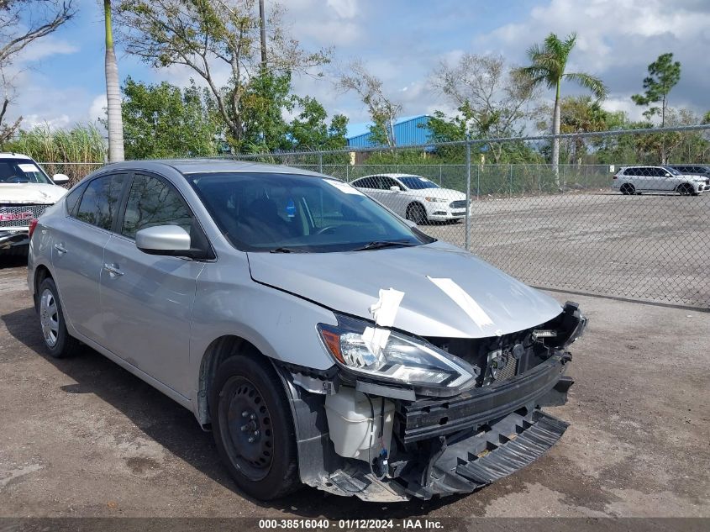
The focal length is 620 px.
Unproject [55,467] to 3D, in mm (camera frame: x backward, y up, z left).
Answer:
(-3531, -1155, 1713)

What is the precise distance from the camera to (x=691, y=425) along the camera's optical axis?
417cm

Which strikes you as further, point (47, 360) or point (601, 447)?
point (47, 360)

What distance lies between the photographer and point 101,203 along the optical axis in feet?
15.5

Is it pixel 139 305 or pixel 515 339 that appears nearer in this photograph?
pixel 515 339

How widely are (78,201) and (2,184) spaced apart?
657cm

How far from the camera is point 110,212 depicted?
4.52m

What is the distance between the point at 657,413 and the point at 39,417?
4309 millimetres

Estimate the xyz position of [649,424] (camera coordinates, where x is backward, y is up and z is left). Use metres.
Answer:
(-4.21, -1.08, -2.01)

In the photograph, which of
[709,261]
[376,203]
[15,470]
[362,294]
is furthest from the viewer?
[709,261]

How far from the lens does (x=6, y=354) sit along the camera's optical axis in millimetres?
5566

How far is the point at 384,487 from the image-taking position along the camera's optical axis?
2.77 m

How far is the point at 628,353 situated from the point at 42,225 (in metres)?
5.34

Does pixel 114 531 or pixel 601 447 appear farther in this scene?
pixel 601 447

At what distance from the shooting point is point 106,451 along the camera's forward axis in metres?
3.72

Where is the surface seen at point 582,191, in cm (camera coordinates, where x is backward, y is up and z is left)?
(-1110, 135, -410)

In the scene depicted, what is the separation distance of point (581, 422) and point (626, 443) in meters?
0.36

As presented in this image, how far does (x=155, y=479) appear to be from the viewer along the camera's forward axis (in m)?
3.40

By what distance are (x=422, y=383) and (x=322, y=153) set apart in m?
7.20

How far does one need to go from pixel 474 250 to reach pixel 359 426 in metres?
9.30

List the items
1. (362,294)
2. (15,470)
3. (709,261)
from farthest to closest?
(709,261), (15,470), (362,294)

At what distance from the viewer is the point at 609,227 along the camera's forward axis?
15234 mm

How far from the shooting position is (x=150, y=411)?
4297mm
